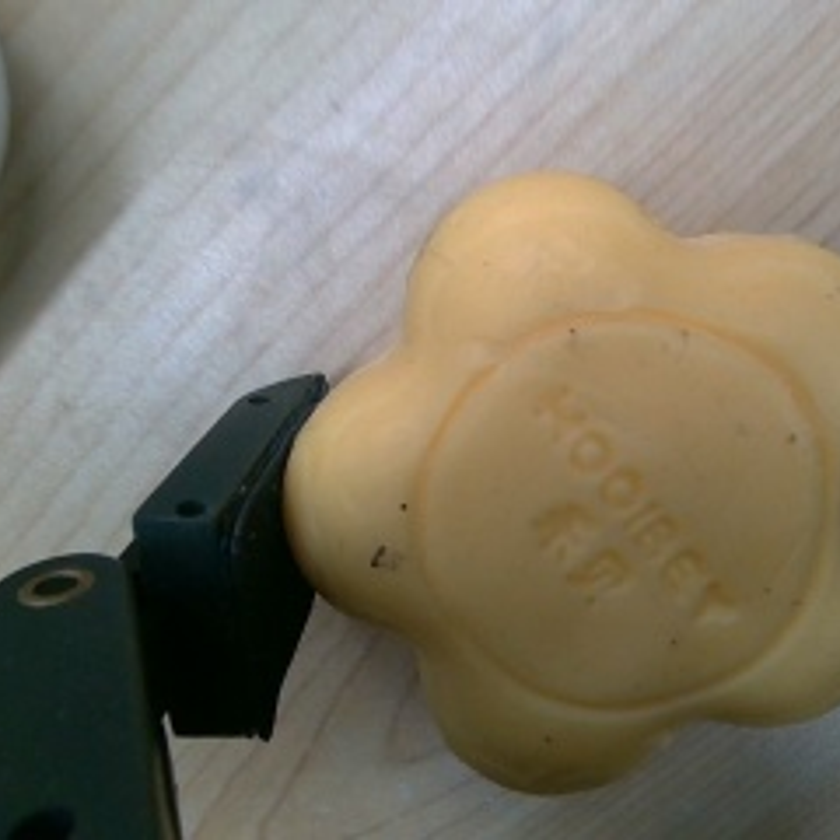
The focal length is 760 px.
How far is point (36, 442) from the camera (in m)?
0.107
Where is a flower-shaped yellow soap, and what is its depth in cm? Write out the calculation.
Pixel: (575, 481)
Edge pixels: (574, 785), (612, 191)
Size in pixels = √((612 − 574)² + (785 − 191)²) = 595 px
Physical size ≈ 5.7 cm
Distance = focal length × physical size / size in pixels = 760 × 5.7 / 595 = 7.3 cm
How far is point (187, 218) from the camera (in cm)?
10.1
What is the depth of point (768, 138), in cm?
9.8
